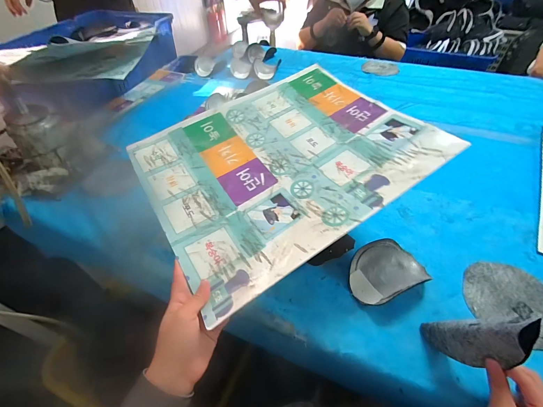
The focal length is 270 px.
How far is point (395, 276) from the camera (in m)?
0.465
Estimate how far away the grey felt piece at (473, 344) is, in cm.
35.9
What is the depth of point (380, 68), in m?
1.127
